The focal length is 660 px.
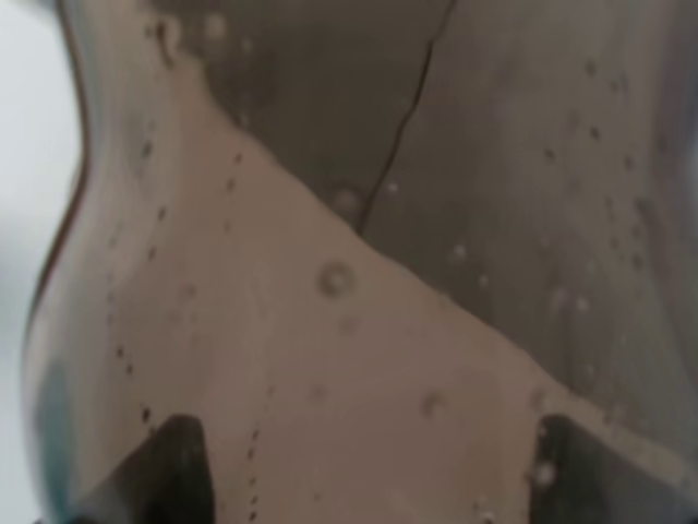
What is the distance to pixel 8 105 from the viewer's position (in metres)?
0.336

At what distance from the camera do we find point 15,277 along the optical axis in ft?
0.911

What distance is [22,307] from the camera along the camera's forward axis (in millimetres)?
270

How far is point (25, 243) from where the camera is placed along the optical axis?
0.289m

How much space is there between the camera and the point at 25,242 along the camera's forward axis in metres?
0.289

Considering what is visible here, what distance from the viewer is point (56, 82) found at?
35.5 cm

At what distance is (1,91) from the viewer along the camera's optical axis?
33.9 centimetres

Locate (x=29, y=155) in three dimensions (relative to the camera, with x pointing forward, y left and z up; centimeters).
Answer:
(32.1, 15.3, 5.1)

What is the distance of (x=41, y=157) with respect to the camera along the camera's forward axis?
323 millimetres

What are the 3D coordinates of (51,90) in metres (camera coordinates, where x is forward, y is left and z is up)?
(0.351, 0.157, 0.091)

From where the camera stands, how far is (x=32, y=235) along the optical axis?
29.3 centimetres

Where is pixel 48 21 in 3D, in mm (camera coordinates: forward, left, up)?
(382, 172, 138)
